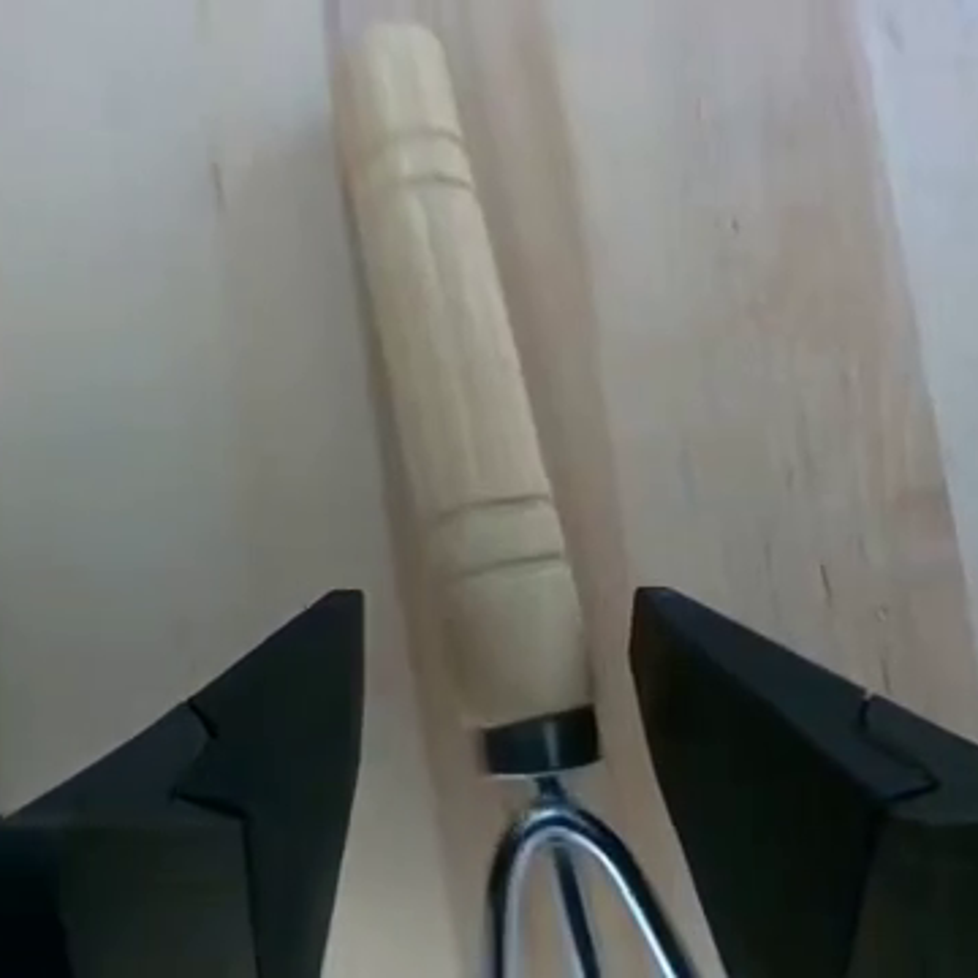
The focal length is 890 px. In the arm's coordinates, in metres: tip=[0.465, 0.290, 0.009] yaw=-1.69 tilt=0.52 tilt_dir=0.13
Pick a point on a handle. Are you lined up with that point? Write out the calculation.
Handle: pixel (455, 408)
Spot straight below the gripper: (518, 633)
Error right in the image ~ -0.009 m
Error up in the image ~ 0.029 m
Image right, in the arm's axes = (cos(yaw), sin(yaw)) = (cos(-1.69), sin(-1.69)) = (-0.119, -0.993)
Image up, in the arm's axes = (-sin(yaw), cos(yaw)) = (0.993, -0.119)
Move = error right * image right + error up * image up = -0.009 * (-0.119, -0.993) + 0.029 * (0.993, -0.119) = (0.030, 0.005) m
Target = tip + move = (0.465, 0.290) + (0.030, 0.005) = (0.495, 0.295) m
Length of the move = sqrt(0.030**2 + 0.005**2) = 0.030 m
Lined up (within 0.02 m)? 0.030 >= 0.02, so no
